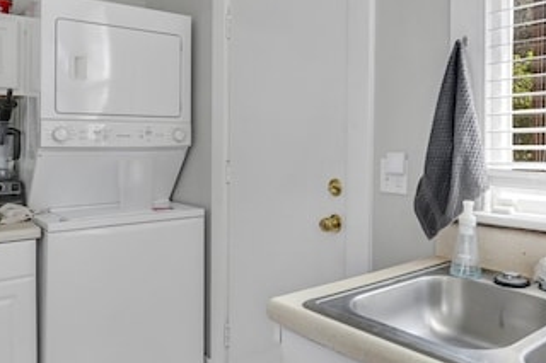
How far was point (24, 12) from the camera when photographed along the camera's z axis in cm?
278

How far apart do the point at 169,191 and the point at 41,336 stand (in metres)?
0.90

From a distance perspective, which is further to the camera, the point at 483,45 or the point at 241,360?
the point at 241,360

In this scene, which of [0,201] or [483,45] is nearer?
[483,45]

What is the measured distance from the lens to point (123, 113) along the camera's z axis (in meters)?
2.53

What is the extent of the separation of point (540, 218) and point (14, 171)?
7.98 feet

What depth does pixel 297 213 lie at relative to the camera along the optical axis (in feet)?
6.78

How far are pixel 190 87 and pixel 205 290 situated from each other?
1.07 meters

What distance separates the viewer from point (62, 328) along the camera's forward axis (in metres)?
2.32

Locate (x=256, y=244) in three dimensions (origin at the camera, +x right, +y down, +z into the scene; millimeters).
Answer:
(-61, 283, 2346)

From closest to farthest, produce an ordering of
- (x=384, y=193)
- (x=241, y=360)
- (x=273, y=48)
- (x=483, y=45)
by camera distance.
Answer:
(x=483, y=45), (x=384, y=193), (x=273, y=48), (x=241, y=360)

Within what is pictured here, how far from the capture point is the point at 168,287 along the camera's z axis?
8.39 ft

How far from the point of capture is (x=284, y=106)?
6.93ft

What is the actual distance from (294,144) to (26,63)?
1.41 meters

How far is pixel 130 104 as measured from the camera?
2.55 meters

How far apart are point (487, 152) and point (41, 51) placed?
6.28 feet

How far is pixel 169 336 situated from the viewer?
2.58 meters

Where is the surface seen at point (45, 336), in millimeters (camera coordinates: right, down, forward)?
(-941, 647, 2303)

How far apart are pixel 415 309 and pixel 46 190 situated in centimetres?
191

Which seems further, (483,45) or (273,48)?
(273,48)

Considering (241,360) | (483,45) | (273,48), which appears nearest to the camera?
(483,45)

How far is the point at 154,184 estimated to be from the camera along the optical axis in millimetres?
2777

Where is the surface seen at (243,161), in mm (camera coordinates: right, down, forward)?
(-127, -100, 2390)
